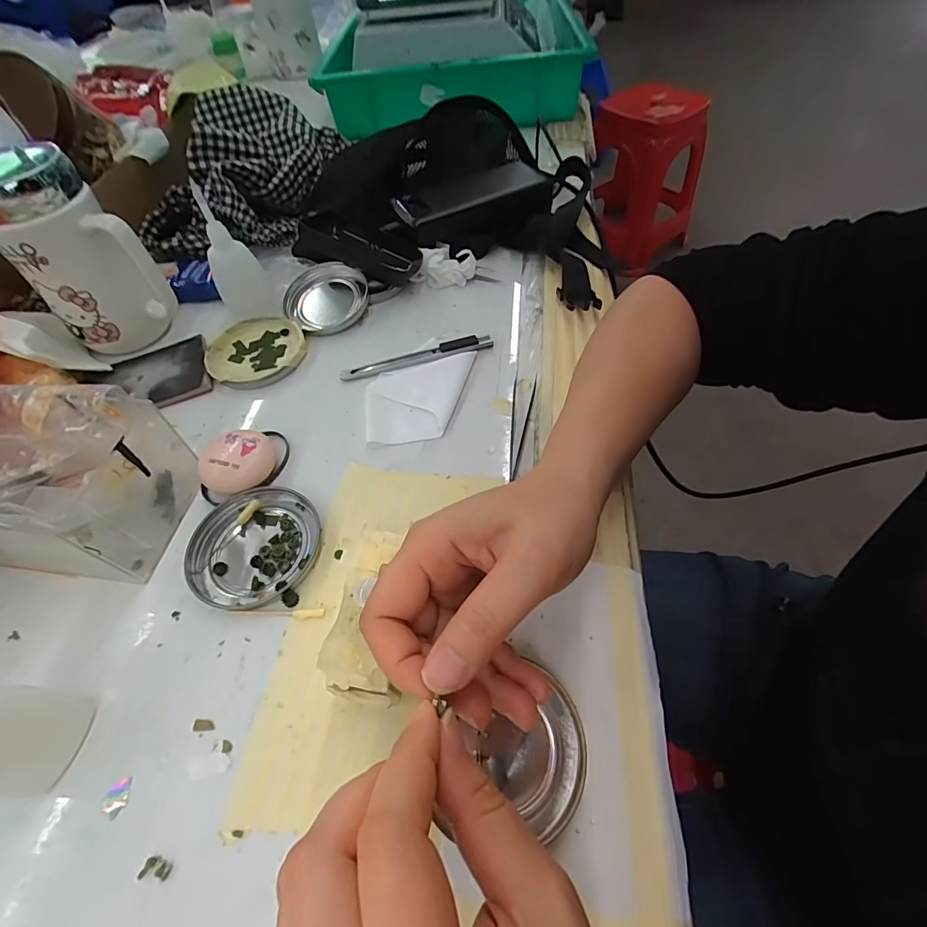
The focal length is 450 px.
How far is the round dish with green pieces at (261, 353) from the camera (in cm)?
38.2
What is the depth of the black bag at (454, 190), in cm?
46.7
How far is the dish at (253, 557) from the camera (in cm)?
28.0
